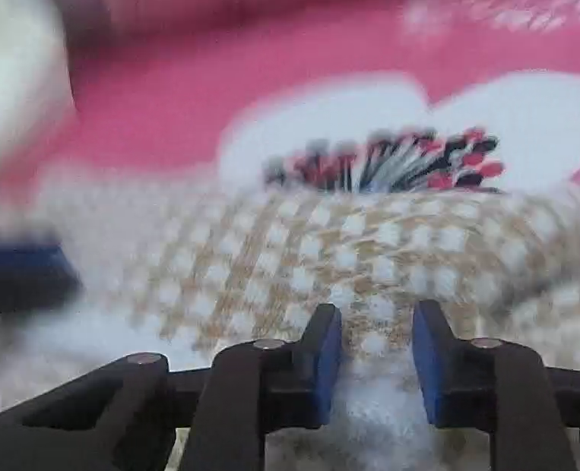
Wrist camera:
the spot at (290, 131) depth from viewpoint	32.3 cm
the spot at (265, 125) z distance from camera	33.7 cm
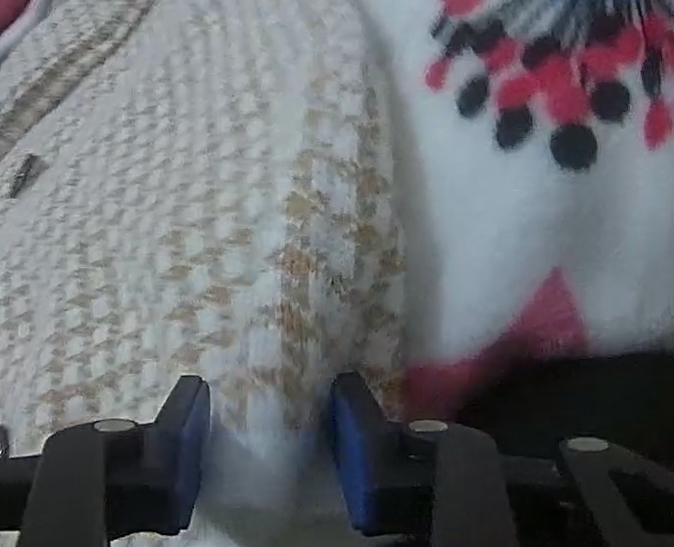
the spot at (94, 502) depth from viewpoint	7.4 cm
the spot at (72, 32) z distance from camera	43.2 cm
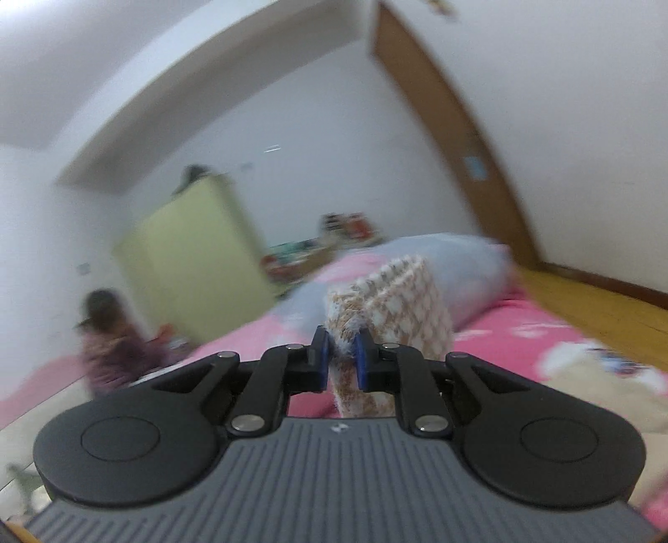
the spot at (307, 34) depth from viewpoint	227.9 cm
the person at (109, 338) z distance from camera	93.1 cm
